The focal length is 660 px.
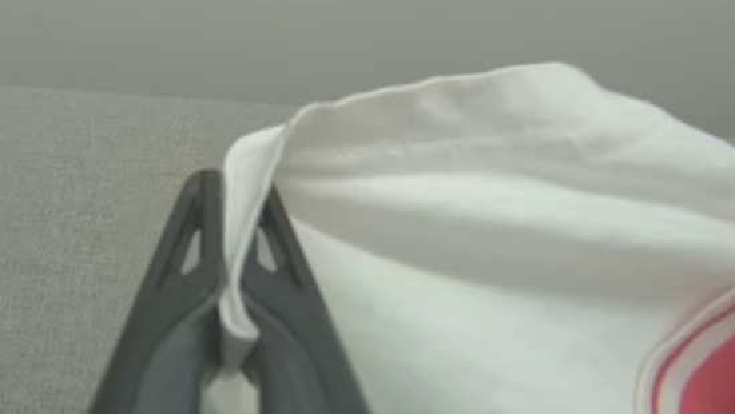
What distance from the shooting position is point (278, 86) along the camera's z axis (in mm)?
642

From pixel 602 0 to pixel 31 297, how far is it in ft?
1.863

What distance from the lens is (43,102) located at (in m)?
0.356

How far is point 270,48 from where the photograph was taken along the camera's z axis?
613mm

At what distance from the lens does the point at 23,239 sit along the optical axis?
0.858 ft

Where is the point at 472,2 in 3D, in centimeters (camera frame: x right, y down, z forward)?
(9.3, -18.7, 61.5)

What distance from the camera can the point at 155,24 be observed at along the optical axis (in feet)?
1.896

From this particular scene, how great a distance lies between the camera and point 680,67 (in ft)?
2.304

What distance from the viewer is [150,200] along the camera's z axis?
30.0 cm

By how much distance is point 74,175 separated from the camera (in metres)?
0.303

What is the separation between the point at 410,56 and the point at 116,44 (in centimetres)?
28.5

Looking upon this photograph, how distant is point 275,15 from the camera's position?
1.939 feet

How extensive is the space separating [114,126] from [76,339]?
0.153m

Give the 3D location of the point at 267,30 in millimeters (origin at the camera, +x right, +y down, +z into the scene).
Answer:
(-91, -168, 601)

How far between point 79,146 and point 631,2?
1.723ft

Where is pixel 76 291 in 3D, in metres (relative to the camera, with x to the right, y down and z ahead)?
(-0.116, 0.036, 0.249)
